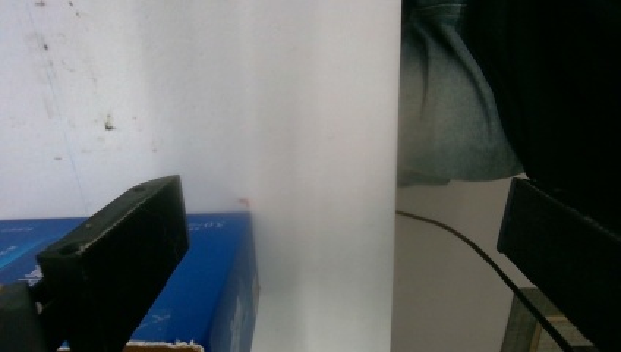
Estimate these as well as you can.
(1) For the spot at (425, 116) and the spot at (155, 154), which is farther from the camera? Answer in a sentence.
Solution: The spot at (425, 116) lies farther out.
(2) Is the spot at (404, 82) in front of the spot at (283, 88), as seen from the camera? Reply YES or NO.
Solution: NO
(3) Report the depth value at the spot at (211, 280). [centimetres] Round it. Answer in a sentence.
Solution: The spot at (211, 280) sits about 21 centimetres away.
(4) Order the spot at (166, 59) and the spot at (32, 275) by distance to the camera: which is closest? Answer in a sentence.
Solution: The spot at (32, 275) sits closer.
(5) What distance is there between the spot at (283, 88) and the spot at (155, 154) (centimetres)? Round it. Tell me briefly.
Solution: ~13 centimetres
